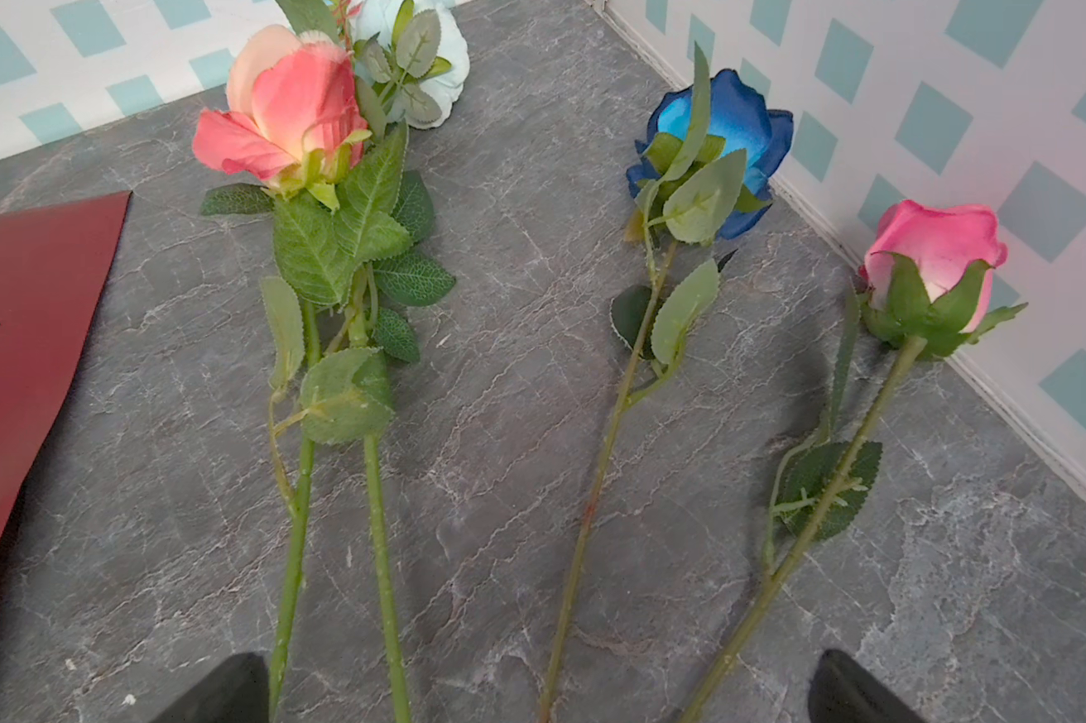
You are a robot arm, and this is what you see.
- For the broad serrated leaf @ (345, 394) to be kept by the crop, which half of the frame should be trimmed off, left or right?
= right
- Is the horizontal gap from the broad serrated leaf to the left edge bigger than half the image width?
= no
